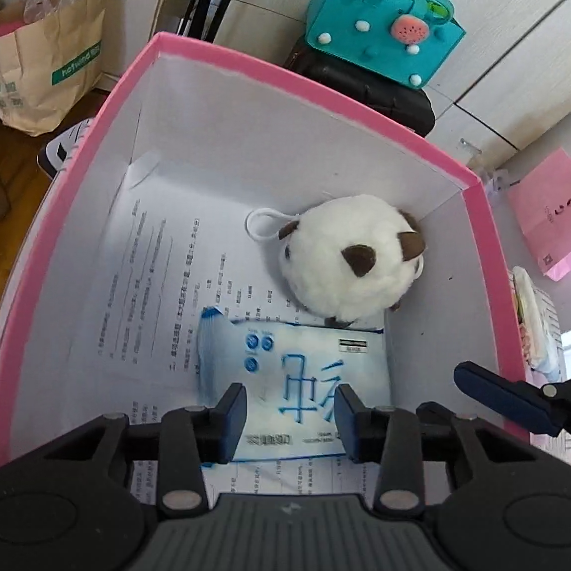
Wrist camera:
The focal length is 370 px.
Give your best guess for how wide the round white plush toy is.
80mm.

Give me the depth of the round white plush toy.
185mm.

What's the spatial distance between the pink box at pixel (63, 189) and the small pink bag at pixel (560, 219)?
1072mm.

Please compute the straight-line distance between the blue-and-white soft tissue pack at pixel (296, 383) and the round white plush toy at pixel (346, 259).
74mm.

